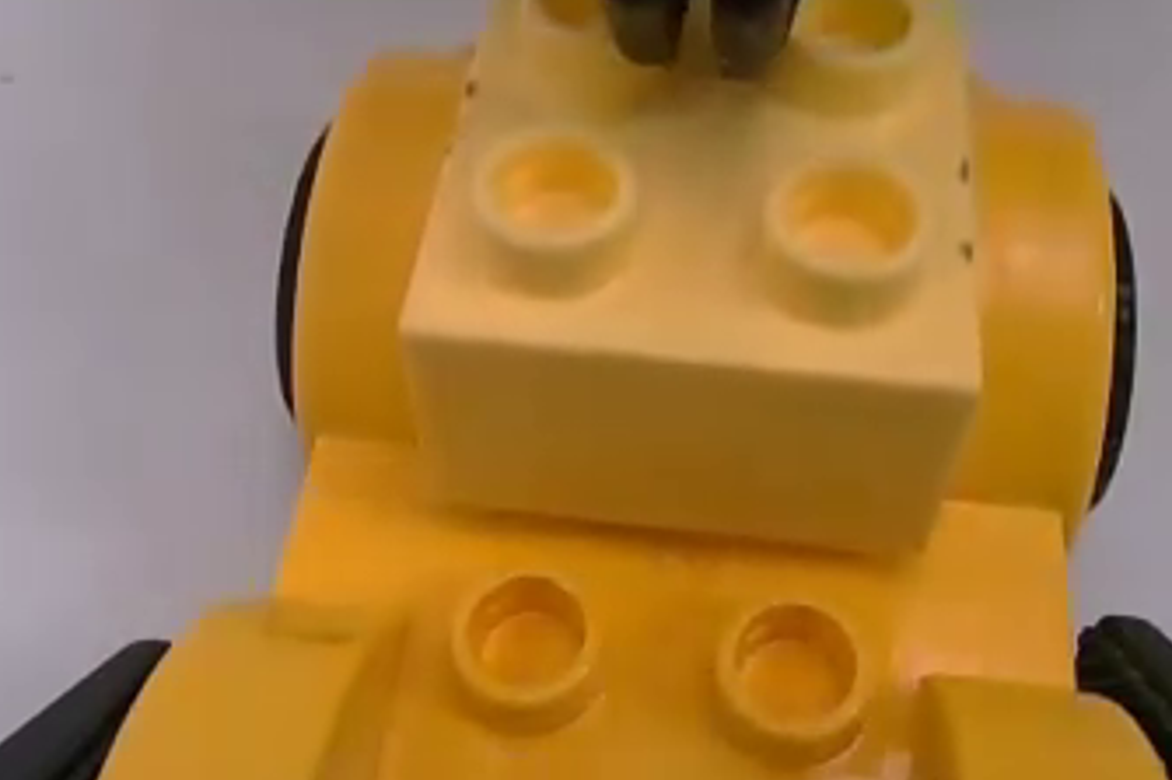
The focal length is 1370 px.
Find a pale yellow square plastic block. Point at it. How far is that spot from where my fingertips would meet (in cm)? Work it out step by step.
Where the fingertips would meet: pixel (628, 708), depth ≈ 9.5 cm
Pale yellow square plastic block: pixel (697, 306), depth ≈ 7.9 cm
Ahead = object depth - fingertip depth = 7.9 - 9.5 = -1.6 cm
Right of the fingertips ≈ 0.4 cm
Down from the fingertips ≈ -2.9 cm
Distance = √(ahead² + right² + down²) = √((-1.6)² + 0.4² + (-2.9)²) = 3.3 cm
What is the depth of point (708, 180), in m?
0.083
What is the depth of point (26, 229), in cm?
13.1
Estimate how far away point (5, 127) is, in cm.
13.9
